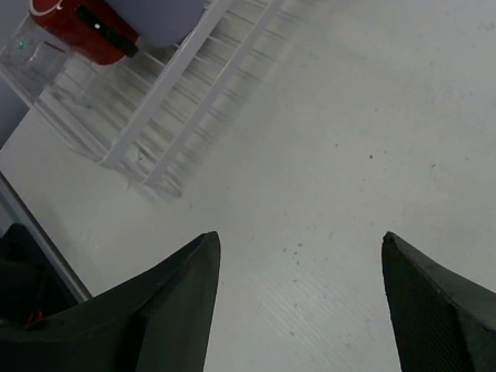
1. What distance is the dish rack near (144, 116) from the robot's fingertips in centimetres? Number only.
27.1
2. Need the left-right offset of the red cup wrt the fingertips. I need it in centimetres. Number only. Positive means right.
-23.5
3. Compute the depth of the red cup in camera coordinates. I need it in centimetres. Number only.
43.4
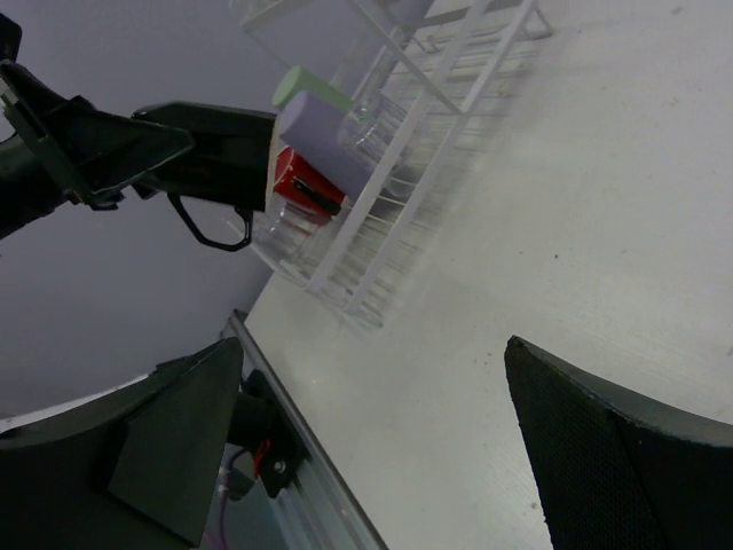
4. What distance is the red cup from the robot's fingertips in centimetres? Number only.
44.3
5. Need the left-right offset of the white dish rack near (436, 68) wrt the fingertips. I need it in centimetres. Number only. Count right as positive.
6.0
6. Compute the depth of the white dish rack in camera coordinates. I need it in centimetres. Number only.
43.4
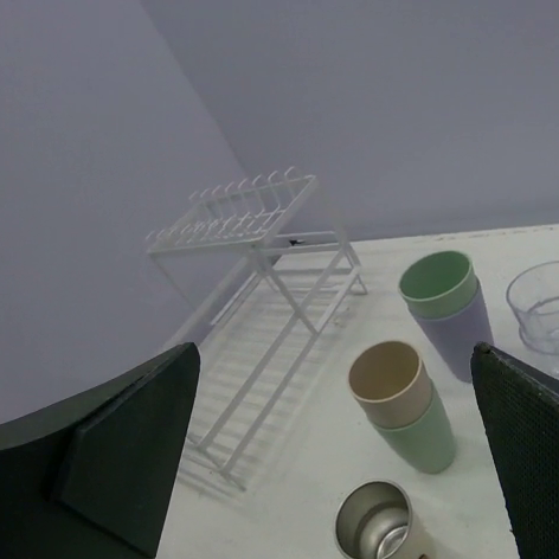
7. What distance is the green cup near (425, 284) from the robot's fingertips in centimetres? Number only.
42.6
8. Need the left-right offset of the beige cup near (389, 379) wrt the fingertips. I need it in centimetres. Number only. Use signs: + is right.
5.8
9. Compute the depth of the purple cup near (454, 334) in camera coordinates. I need it in centimetres. Number only.
51.9
